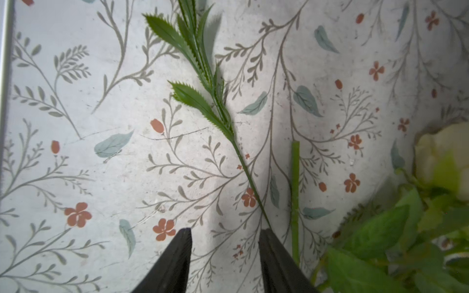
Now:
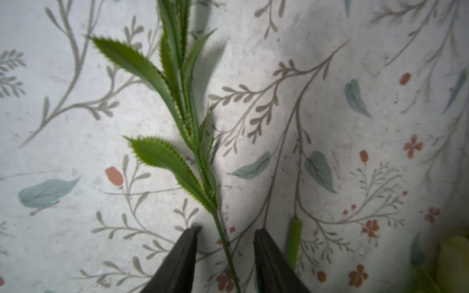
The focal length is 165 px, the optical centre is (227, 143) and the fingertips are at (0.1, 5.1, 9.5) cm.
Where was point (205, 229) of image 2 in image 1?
[227, 158]
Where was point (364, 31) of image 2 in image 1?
out of view
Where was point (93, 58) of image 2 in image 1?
[132, 42]
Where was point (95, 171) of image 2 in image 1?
[144, 123]
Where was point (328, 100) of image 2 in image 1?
[303, 45]
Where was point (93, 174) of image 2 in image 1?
[142, 127]
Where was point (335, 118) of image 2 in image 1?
[310, 57]
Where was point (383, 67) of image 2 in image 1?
[341, 12]
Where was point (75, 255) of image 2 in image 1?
[137, 189]
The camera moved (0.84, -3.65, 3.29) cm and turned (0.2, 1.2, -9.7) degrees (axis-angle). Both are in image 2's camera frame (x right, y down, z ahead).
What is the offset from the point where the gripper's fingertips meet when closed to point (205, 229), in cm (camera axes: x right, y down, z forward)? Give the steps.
Same point in image 1: (227, 158)
Lens distortion: small
Corrected for the turn = (227, 158) rotated by (-0.2, -1.2, 9.7) degrees = (221, 158)
Disparity in y = 158 - 229 = -71 px
Pixels from centre = 158 - 143 = 15 px
Depth = (focal length * move down - pixels from centre * move ahead) / disparity = (165 * (-3.65) - 15 * 3.29) / (-71) = (-602.25 - 49.35) / (-71) = -651.6 / (-71) = 9.2 cm
Right of the camera: about -1.2 cm
Down from the camera: about 4.5 cm
From the fingertips = (right, down, depth) - fingertips = (-1.2, 4.5, 9.2) - (0.1, 5.1, 9.5) = (-1.3, -0.6, -0.3) cm
If I closed now, would that point be between the fingertips? yes
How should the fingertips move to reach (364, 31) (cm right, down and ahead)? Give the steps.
Same point in image 1: out of view, so can't triangulate
Estimated depth: about 9.2 cm
Right of the camera: about 7.7 cm
Down from the camera: about -5.9 cm
From the fingertips = (right, down, depth) - fingertips = (7.7, -5.9, 9.2) - (0.1, 5.1, 9.5) = (7.6, -11.0, -0.3) cm
If I closed now, would that point be between the fingertips? no
